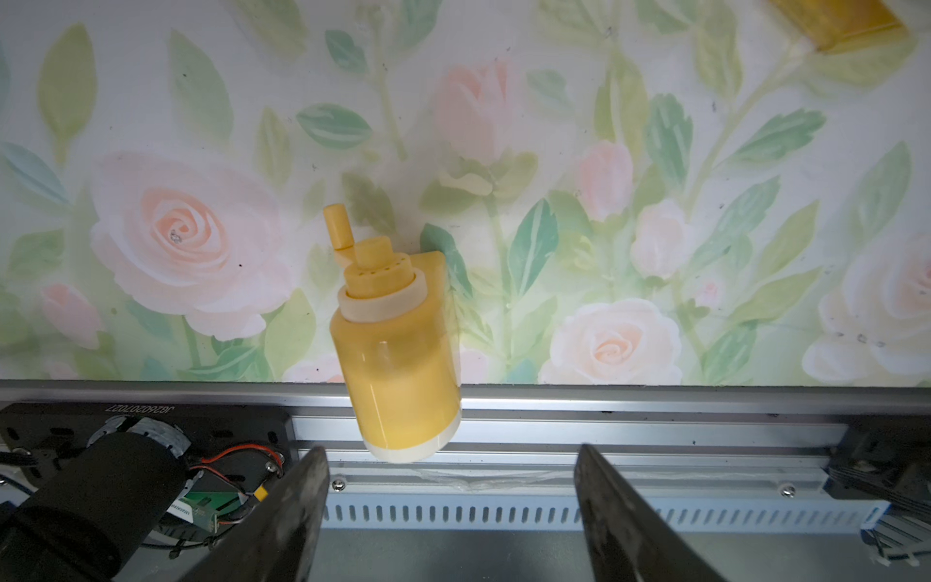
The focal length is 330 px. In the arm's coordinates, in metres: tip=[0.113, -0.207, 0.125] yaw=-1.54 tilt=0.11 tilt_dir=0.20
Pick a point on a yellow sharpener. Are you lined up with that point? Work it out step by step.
Yellow sharpener: at (389, 334)
Where the gripper would land: (459, 297)
Gap right in the picture ≈ -0.024 m
Gap up in the picture ≈ 0.024 m (measured parallel to the ground, though from here the point appears below the landing spot)
Picture right, in the arm's axes = (cos(yaw), sin(yaw)) = (cos(-1.54), sin(-1.54)) = (0.031, -1.000)
Picture up, in the arm's axes = (-sin(yaw), cos(yaw)) = (1.000, 0.031)
Move = gap right × picture right + gap up × picture up = -0.024 × (0.031, -1.000) + 0.024 × (1.000, 0.031) = (0.023, 0.025) m
Target = tip + move = (0.113, -0.207) + (0.023, 0.025) = (0.136, -0.182) m
Distance to move = √(0.023² + 0.025²) = 0.034 m
Lined up (within 0.02 m)? 0.034 ≥ 0.02, so no
